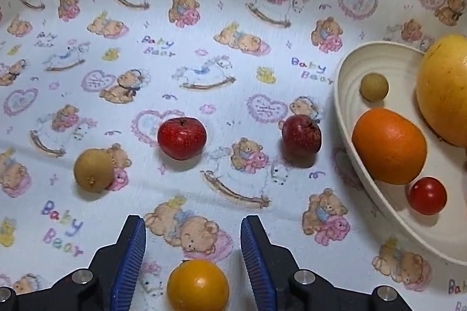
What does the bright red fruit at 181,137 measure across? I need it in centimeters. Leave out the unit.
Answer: 2.8
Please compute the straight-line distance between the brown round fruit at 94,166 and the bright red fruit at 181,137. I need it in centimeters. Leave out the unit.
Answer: 5.1
